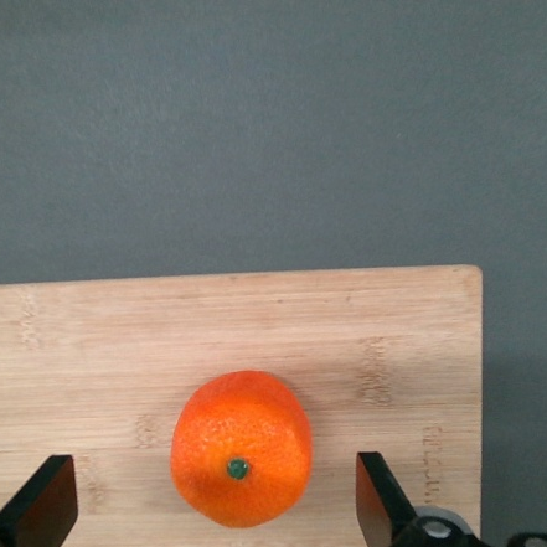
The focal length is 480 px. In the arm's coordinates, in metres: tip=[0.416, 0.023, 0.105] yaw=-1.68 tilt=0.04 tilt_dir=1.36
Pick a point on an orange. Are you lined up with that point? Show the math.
Orange: at (242, 443)
Going straight down, the gripper lands at: (227, 441)
Error right in the picture ≈ 0.006 m
Error up in the picture ≈ 0.000 m
Picture right, in the arm's axes = (cos(yaw), sin(yaw)) = (cos(-1.68), sin(-1.68)) = (-0.109, -0.994)
Picture up, in the arm's axes = (-sin(yaw), cos(yaw)) = (0.994, -0.109)
Move = error right × picture right + error up × picture up = 0.006 × (-0.109, -0.994) + 0.000 × (0.994, -0.109) = (-0.001, -0.006) m
Target = tip + move = (0.416, 0.023) + (-0.001, -0.006) = (0.415, 0.017) m
Length of the move = √((-0.001)² + (-0.006)²) = 0.006 m
Lined up (within 0.02 m)? 0.006 < 0.02, so yes
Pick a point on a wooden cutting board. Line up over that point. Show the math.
Wooden cutting board: at (0, 377)
Going straight down, the gripper lands at: (227, 441)
Error right in the picture ≈ -0.129 m
Error up in the picture ≈ 0.016 m
Picture right, in the arm's axes = (cos(yaw), sin(yaw)) = (cos(-1.68), sin(-1.68)) = (-0.109, -0.994)
Picture up, in the arm's axes = (-sin(yaw), cos(yaw)) = (0.994, -0.109)
Move = error right × picture right + error up × picture up = -0.129 × (-0.109, -0.994) + 0.016 × (0.994, -0.109) = (0.030, 0.126) m
Target = tip + move = (0.416, 0.023) + (0.030, 0.126) = (0.446, 0.149) m
Length of the move = √(0.030² + 0.126²) = 0.130 m
Lined up already (within 0.02 m)? 0.130 ≥ 0.02, so no
